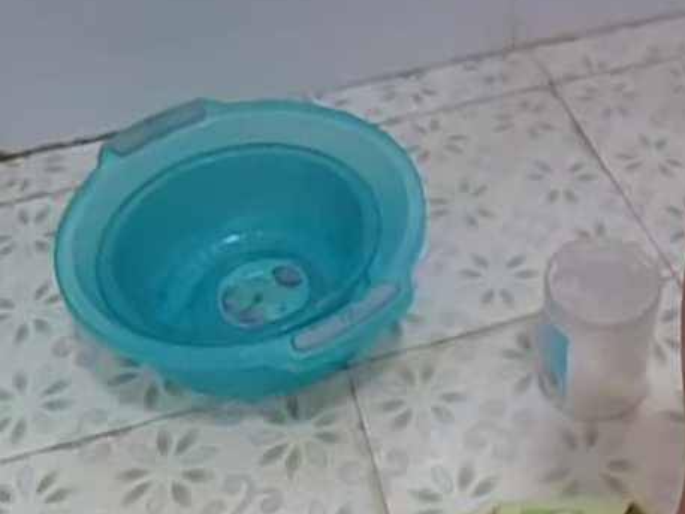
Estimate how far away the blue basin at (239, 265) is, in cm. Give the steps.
Endpoints: (54, 246), (422, 246)
Real span ≈ 31.0 cm
Span in pixels = 422 - 54 = 368 px
Focal length ≈ 970 px
Depth = focal length * real span / span in pixels = 970 * 31.0 / 368 = 81.7 cm
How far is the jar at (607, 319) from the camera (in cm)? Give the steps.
Endpoints: (610, 239), (584, 418)
Real span ≈ 14.1 cm
Span in pixels = sqrt((610 - 584)^2 + (418 - 239)^2) = 181 px
Depth = focal length * real span / span in pixels = 970 * 14.1 / 181 = 75.6 cm
